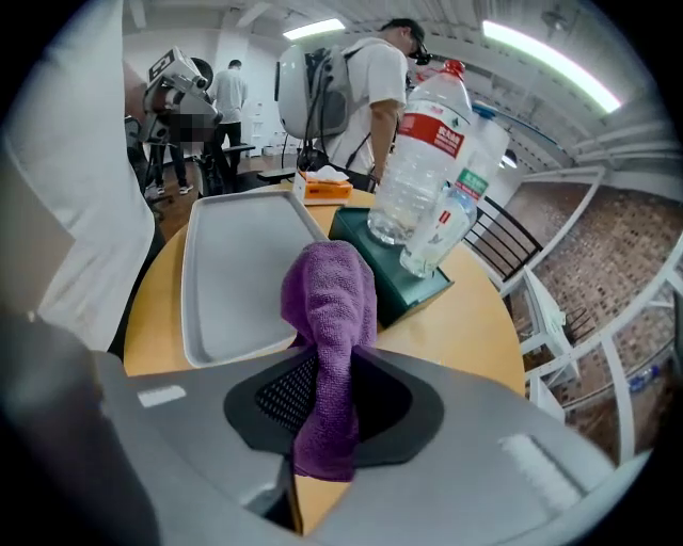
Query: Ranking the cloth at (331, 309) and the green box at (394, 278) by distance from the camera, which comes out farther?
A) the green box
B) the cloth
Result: A
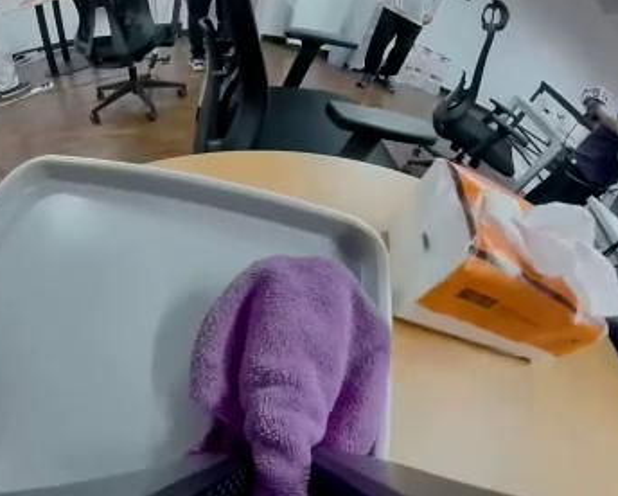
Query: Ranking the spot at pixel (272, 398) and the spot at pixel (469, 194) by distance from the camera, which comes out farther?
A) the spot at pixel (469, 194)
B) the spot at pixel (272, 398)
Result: A
